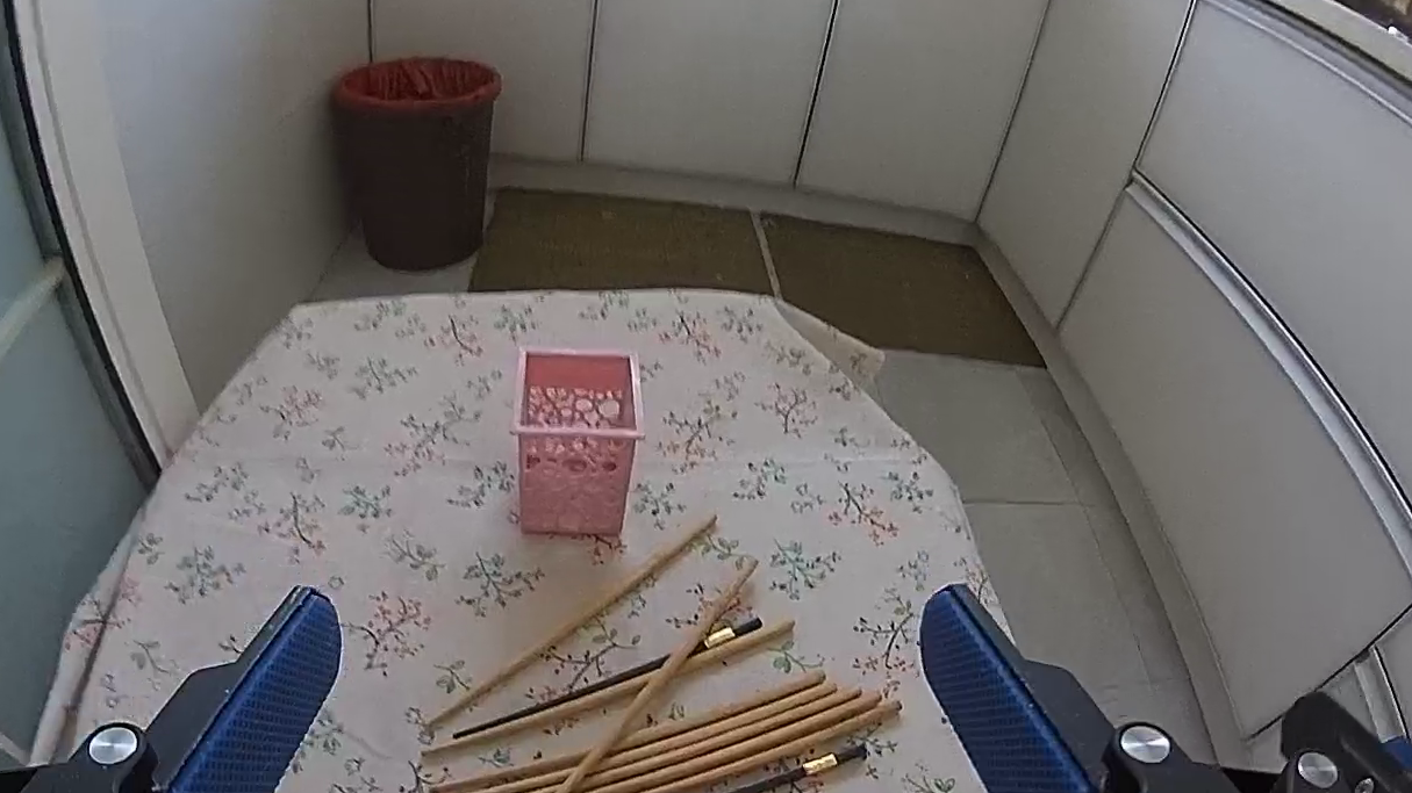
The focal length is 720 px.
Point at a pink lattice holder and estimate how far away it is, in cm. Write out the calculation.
Location: (579, 399)
Edges: (574, 534), (580, 351)
Size in the image = √((580 − 574)² + (534 − 351)²) = 183 px
True size ≈ 11.9 cm
Depth = focal length × true size ÷ size in the image = 720 × 11.9 ÷ 183 = 46.8 cm
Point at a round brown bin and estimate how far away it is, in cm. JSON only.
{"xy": [411, 117], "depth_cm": 91.4}
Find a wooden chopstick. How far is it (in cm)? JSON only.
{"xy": [702, 526], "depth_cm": 48.0}
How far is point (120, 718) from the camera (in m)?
0.310
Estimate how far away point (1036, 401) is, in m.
1.053
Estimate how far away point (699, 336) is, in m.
0.623
